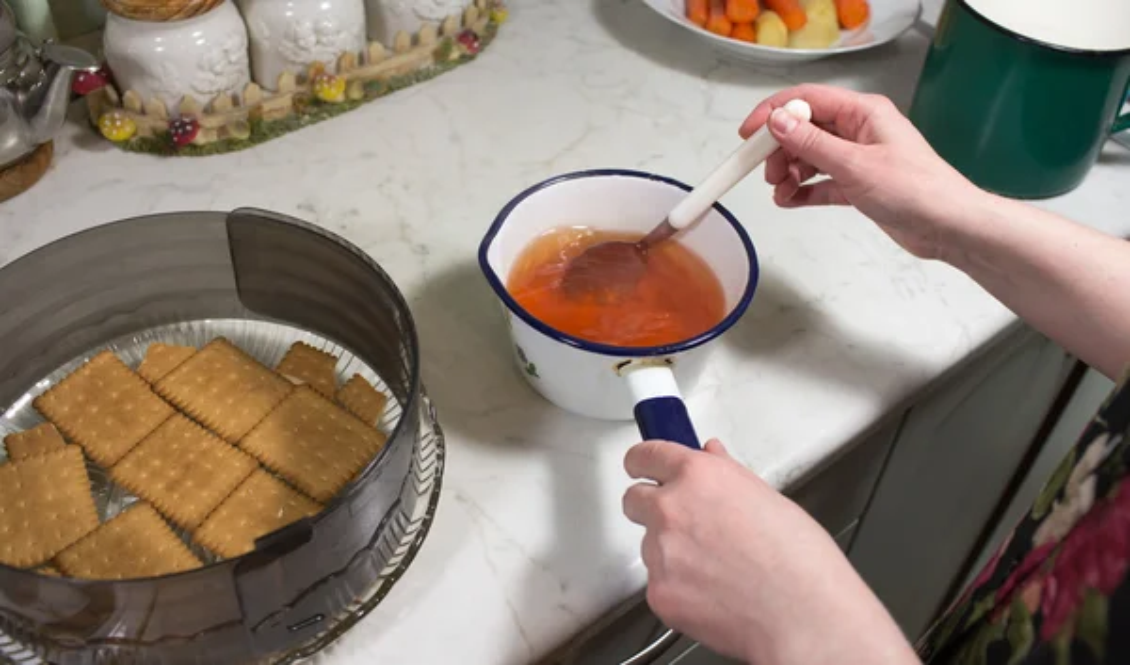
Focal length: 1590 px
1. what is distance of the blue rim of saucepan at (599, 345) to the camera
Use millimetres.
771 millimetres.
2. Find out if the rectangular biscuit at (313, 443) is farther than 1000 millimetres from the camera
Nope.
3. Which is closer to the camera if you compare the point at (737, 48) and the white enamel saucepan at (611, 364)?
The white enamel saucepan at (611, 364).
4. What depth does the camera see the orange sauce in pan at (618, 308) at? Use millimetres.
826 millimetres.
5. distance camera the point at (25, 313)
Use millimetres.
818 millimetres.
